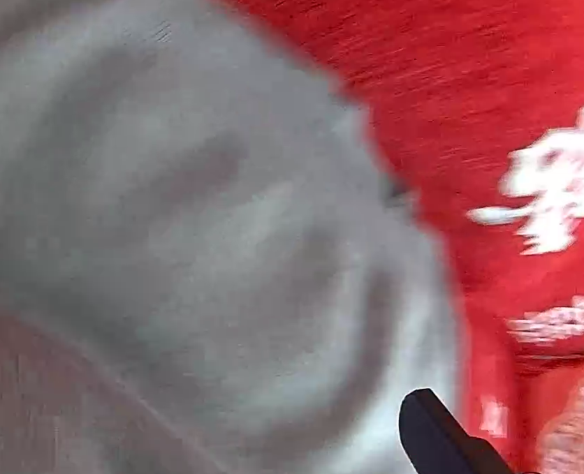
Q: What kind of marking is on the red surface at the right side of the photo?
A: white printed design
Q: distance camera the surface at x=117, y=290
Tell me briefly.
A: Estimated at 5.3 inches.
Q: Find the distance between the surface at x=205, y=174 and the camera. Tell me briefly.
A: Maybe 6.8 inches.
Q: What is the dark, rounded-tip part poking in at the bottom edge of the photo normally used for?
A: gripping objects
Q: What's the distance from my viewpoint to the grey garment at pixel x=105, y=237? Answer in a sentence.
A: It's 5.4 inches away.
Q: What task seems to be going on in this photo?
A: A gripper seems to be handling soft grey fabric.
